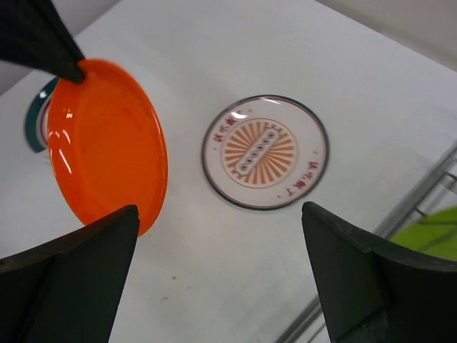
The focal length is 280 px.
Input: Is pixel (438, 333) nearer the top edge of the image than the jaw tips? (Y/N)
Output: N
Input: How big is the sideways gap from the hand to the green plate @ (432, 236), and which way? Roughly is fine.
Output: Right: 210 millimetres
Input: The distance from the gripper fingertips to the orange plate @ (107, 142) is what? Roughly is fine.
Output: 145 millimetres
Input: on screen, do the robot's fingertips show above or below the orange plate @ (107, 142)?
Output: Below
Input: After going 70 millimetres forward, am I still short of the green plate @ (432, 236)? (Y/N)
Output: N
